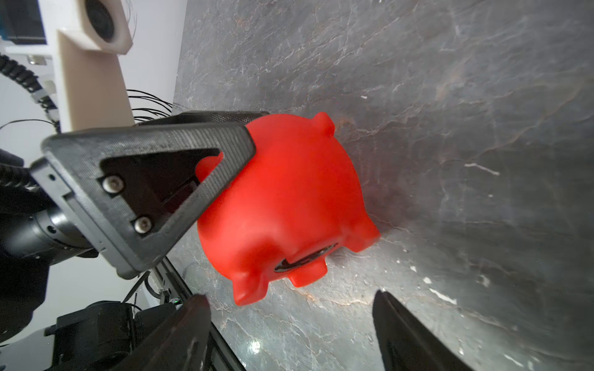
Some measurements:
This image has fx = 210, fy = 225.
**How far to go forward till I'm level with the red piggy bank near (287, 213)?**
roughly 1.9 cm

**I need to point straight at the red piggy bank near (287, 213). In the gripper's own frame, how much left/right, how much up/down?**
left 0.2 cm, up 3.3 cm

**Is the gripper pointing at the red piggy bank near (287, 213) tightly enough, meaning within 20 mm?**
no

